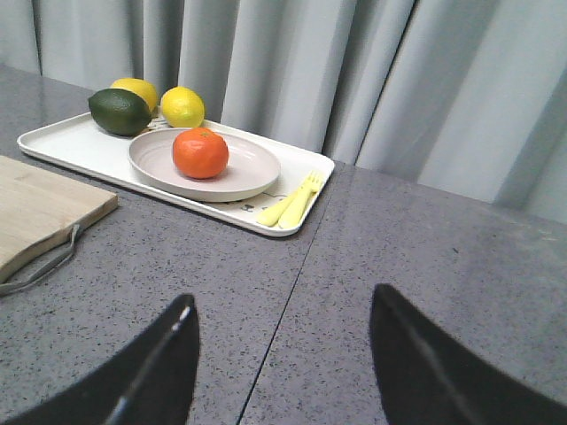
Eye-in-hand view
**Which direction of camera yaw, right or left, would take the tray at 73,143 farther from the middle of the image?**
right

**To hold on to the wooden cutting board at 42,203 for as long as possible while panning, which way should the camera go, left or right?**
left

